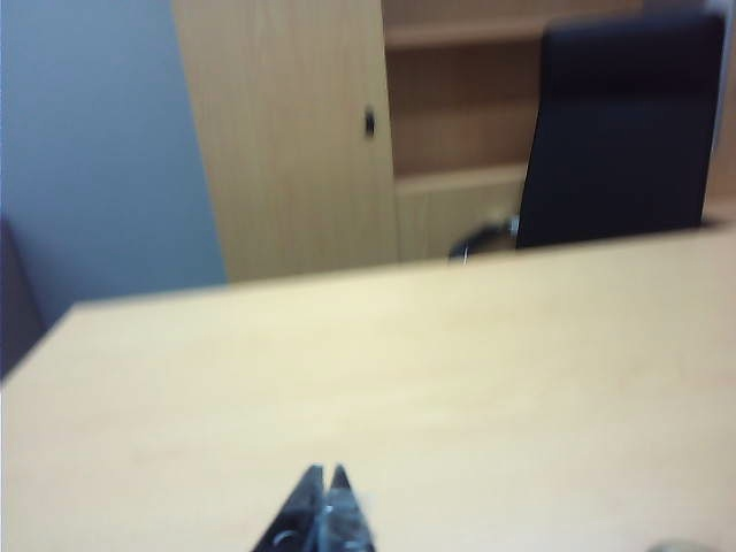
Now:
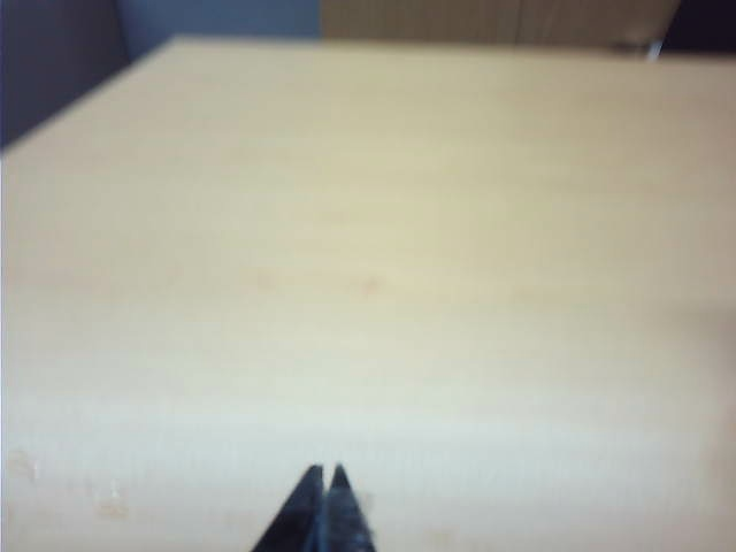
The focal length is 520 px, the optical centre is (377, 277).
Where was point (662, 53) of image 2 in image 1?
[520, 231]
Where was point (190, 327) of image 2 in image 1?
out of view
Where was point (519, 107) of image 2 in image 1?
[400, 346]
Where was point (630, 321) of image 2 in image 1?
out of view
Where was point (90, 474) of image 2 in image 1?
out of view
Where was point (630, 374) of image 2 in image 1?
out of view
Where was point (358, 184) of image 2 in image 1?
[258, 481]
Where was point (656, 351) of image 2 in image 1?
out of view
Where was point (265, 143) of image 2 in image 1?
[164, 443]
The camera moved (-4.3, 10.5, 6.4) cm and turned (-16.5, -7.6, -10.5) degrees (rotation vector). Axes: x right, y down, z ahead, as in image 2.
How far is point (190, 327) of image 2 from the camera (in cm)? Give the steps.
Match in image 1: out of view, so can't triangulate
Depth by eye ≈ 30.2 cm
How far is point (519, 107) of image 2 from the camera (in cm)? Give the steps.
Match in image 1: (400, 346)
Lens distortion: small
Corrected for the turn = (400, 346) rotated by (16.5, 7.6, 10.5) degrees = (471, 205)
Disparity in y = 205 - 107 = 98 px
Pixels from centre = 205 - 277 = -72 px
Depth = (focal length * move down - pixels from centre * move ahead) / disparity = (520 * 10.5 - (-72) * 6.4) / 98 = (5460 - (-460.8)) / 98 = 5920.8 / 98 = 60.4 cm
